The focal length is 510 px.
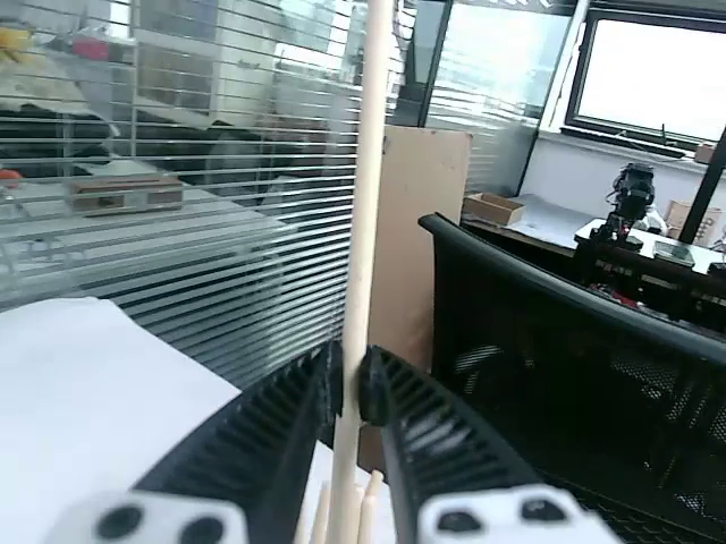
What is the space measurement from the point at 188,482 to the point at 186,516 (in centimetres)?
1.2

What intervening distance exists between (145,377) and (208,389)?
6.3 cm

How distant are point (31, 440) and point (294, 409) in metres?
0.419

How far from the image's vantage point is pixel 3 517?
0.349 metres

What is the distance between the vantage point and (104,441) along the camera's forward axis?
1.410 feet

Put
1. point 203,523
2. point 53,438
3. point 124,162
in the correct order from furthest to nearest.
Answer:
point 124,162 → point 53,438 → point 203,523

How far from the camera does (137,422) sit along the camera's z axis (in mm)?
456

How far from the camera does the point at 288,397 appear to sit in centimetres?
10.9

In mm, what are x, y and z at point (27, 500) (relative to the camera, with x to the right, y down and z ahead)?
(-248, 164, 365)

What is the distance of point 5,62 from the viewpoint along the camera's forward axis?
52.2cm

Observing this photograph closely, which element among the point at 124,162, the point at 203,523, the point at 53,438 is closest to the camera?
the point at 203,523

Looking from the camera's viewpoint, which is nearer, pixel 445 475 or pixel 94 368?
pixel 445 475

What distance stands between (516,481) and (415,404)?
0.087 feet

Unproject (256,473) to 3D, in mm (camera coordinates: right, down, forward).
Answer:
(-20, 34, 88)

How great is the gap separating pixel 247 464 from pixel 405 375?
41mm

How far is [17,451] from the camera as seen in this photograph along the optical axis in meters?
0.401

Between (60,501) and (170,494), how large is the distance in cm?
37.4

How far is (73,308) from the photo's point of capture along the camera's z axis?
597mm

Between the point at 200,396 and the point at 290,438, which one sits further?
the point at 200,396

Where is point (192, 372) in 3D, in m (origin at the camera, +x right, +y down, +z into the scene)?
(-0.188, 0.104, 0.535)

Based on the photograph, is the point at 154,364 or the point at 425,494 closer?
the point at 425,494

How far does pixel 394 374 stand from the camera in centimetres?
11.7

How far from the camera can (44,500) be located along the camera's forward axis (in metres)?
0.368
